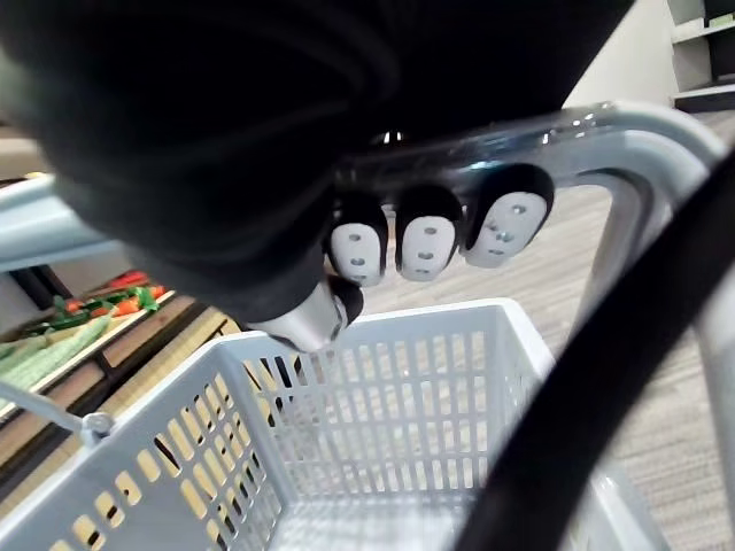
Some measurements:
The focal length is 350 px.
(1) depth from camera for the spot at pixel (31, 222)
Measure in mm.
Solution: 82 mm
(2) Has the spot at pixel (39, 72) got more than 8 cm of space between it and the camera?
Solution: no
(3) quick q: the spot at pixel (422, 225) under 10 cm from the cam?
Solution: yes
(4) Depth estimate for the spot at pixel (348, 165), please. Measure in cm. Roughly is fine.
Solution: 8 cm
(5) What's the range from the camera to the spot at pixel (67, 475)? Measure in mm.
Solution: 190 mm
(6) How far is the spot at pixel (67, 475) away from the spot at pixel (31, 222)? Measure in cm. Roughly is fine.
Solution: 18 cm
